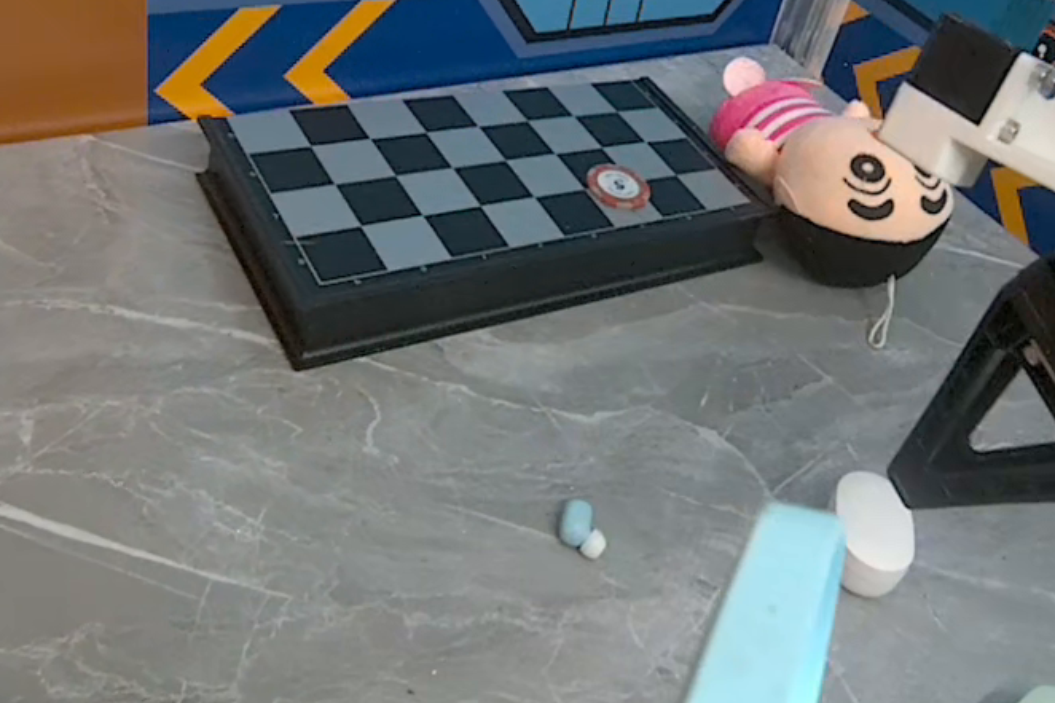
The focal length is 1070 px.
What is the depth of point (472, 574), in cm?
46.6
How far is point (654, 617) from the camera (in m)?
0.475
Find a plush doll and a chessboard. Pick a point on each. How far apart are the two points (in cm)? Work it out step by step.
Plush doll: pixel (858, 195), depth ≈ 65.8 cm
Chessboard: pixel (432, 216), depth ≈ 58.7 cm
Offset across the image ≈ 24.8 cm
Depth offset = 65.8 − 58.7 = 7.1 cm
Straight-line distance = √(offset across the image² + depth offset²) = √(24.8² + 7.1²) = 25.8 cm
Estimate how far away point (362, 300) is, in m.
0.531
